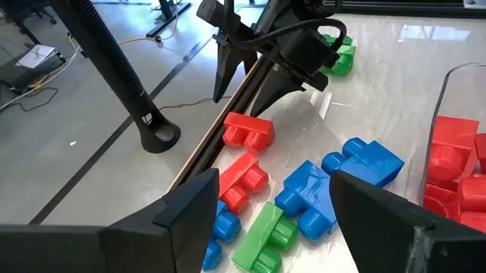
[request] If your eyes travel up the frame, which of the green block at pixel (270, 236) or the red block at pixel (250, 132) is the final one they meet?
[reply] the red block
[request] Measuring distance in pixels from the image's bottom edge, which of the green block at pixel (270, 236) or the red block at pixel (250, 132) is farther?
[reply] the red block
